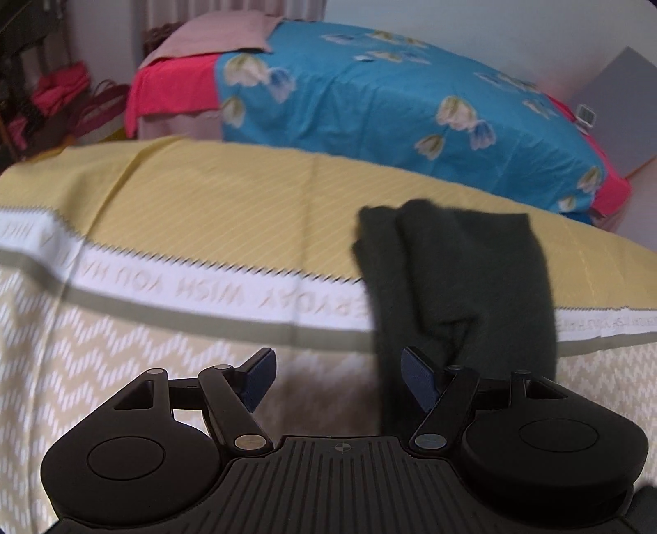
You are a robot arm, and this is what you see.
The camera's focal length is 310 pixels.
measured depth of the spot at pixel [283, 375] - 262 millimetres
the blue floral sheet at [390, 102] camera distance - 689 millimetres
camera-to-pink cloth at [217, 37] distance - 607 millimetres
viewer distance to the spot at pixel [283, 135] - 759 millimetres
